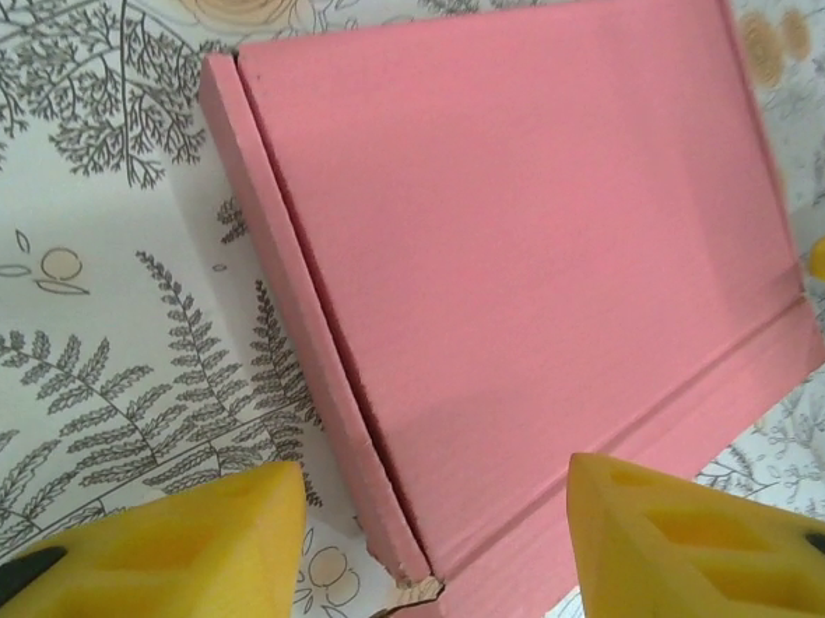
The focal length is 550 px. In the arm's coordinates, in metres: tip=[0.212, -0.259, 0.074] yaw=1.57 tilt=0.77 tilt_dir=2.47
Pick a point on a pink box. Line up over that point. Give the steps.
Pink box: pixel (516, 213)
Going straight down, the gripper lands at: (356, 452)
Gap right in the image: about 0.046 m
Gap up in the image: about 0.059 m
Image right, in the arm's axes = (cos(yaw), sin(yaw)) = (cos(1.57), sin(1.57)) = (0.001, 1.000)
Image up, in the arm's axes = (-sin(yaw), cos(yaw)) = (-1.000, 0.001)
Move = gap right * image right + gap up * image up = 0.046 * (0.001, 1.000) + 0.059 * (-1.000, 0.001) = (-0.059, 0.046) m
New position = tip + move = (0.212, -0.259) + (-0.059, 0.046) = (0.153, -0.213) m
Distance to move = sqrt((-0.059)^2 + 0.046^2) = 0.075 m
Lined up before moving (within 0.02 m)? 0.075 >= 0.02, so no
